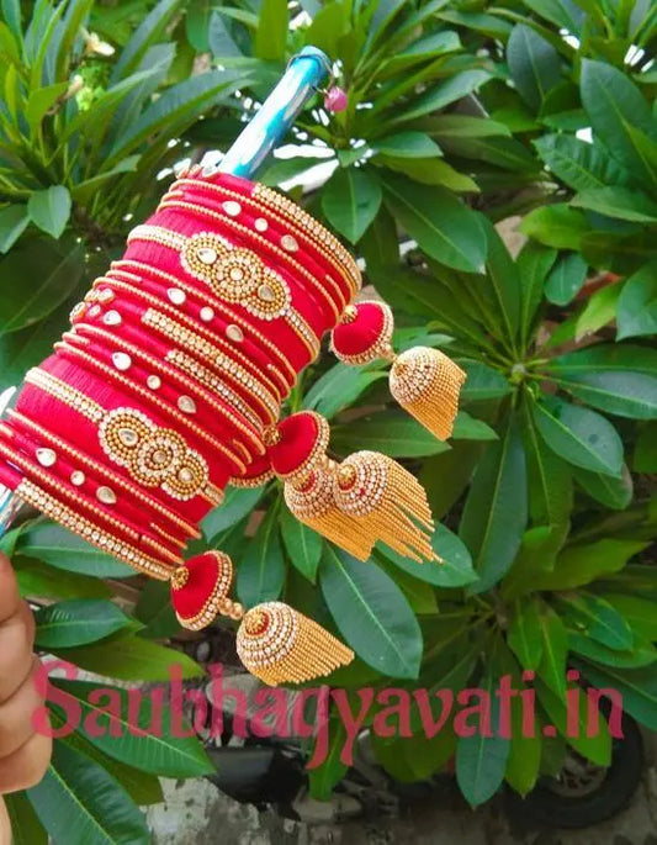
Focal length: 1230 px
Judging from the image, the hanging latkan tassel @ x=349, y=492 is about 7.0 centimeters long.
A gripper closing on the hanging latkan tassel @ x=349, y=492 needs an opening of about 3.3 centimeters.
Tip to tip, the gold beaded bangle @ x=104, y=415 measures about 6.9 centimeters.
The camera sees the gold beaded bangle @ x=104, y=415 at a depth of 36.5 centimeters.
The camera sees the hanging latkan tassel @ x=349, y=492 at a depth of 40.2 centimeters.
